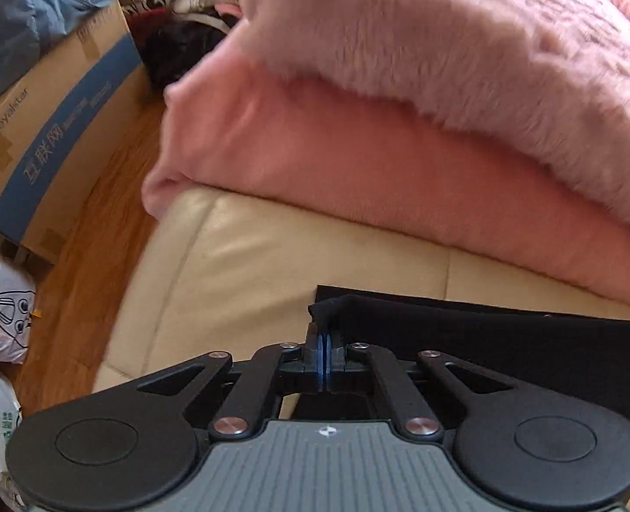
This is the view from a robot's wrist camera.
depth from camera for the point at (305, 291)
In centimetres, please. 22.3 cm
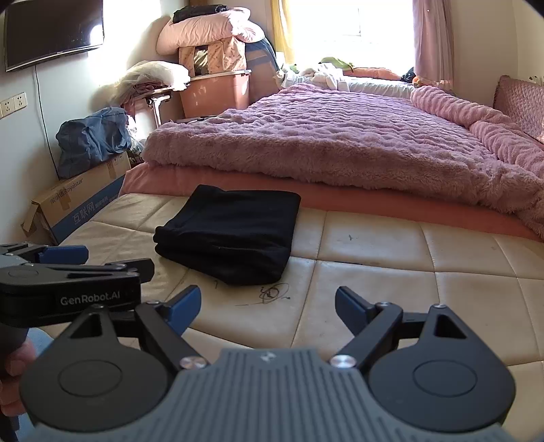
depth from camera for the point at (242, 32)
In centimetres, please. 148.4 cm
